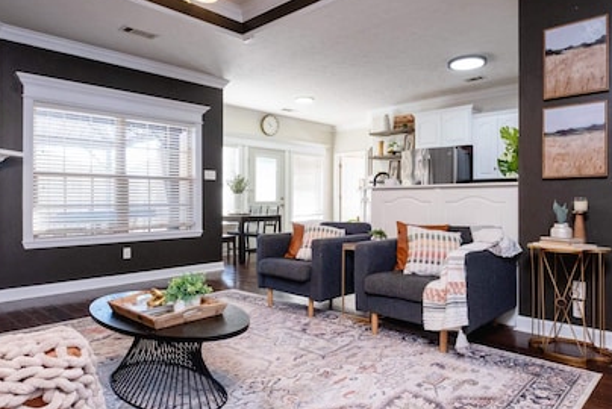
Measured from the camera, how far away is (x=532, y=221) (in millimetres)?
2962

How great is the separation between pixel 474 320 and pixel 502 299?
0.42m

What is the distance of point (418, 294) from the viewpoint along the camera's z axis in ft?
8.93

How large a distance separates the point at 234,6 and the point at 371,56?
156 cm

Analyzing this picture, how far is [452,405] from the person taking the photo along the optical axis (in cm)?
197

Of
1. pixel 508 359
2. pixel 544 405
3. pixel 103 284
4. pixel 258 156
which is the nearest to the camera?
pixel 544 405

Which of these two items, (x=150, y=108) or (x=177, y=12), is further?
(x=150, y=108)

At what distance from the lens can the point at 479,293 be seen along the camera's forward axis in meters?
2.67

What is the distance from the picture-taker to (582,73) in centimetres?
270

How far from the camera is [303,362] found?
256 cm

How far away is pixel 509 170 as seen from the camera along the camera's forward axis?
3884 mm

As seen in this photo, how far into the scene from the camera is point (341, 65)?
518cm

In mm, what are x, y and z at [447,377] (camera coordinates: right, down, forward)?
(772, 939, 2271)

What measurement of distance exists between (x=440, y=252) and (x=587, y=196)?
104cm

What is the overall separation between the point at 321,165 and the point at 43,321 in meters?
6.22

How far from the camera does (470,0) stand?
11.2 feet

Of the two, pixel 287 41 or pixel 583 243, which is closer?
pixel 583 243

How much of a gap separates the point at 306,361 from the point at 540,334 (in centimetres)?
167

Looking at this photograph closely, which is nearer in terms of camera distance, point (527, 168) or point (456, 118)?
point (527, 168)

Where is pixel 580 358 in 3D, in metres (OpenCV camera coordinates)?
(1.65, 0.92, 2.44)

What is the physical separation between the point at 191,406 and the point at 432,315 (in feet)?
4.68

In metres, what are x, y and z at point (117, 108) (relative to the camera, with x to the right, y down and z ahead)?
(-2.08, -1.08, 5.09)

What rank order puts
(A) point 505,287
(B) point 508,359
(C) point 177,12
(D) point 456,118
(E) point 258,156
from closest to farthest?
(B) point 508,359 → (A) point 505,287 → (C) point 177,12 → (D) point 456,118 → (E) point 258,156
